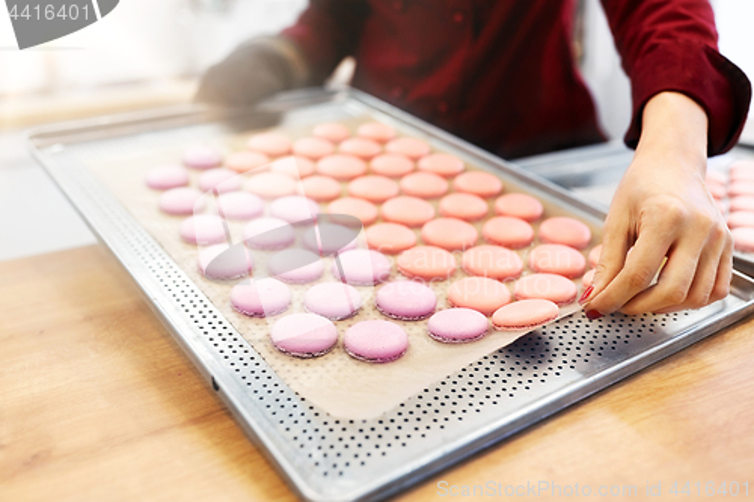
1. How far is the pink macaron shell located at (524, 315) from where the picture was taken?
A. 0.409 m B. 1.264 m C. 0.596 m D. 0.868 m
C
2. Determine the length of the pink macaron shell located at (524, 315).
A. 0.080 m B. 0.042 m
B
